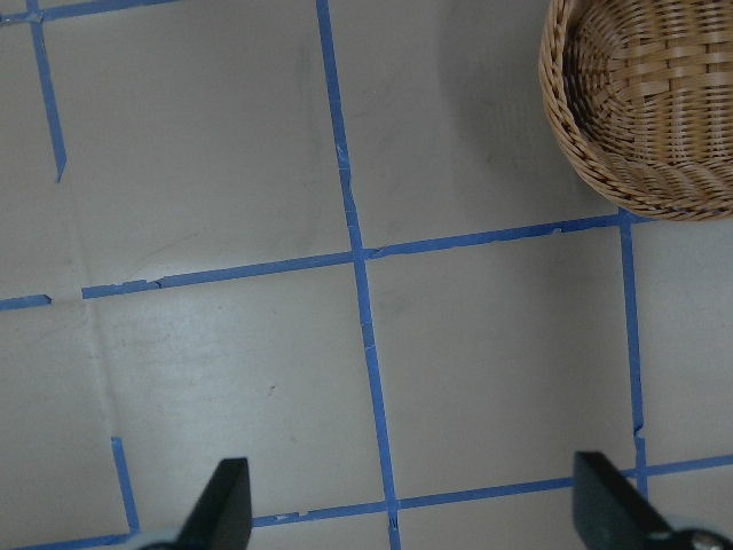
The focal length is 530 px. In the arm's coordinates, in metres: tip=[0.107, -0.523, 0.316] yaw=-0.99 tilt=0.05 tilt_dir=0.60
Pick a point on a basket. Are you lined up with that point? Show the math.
Basket: at (637, 73)
Spot straight below the gripper: (384, 317)
Offset right in the image ≈ 0.211 m
Offset up in the image ≈ 0.200 m
Image right, in the arm's axes = (cos(yaw), sin(yaw)) = (cos(-0.99), sin(-0.99)) = (0.549, -0.836)
Image up, in the arm's axes = (-sin(yaw), cos(yaw)) = (0.836, 0.549)
Move = offset right × image right + offset up × image up = 0.211 × (0.549, -0.836) + 0.200 × (0.836, 0.549) = (0.283, -0.067) m
Target = tip + move = (0.107, -0.523) + (0.283, -0.067) = (0.390, -0.590) m
Distance to move = √(0.283² + (-0.067)²) = 0.291 m
Lined up (within 0.02 m)? 0.291 ≥ 0.02, so no
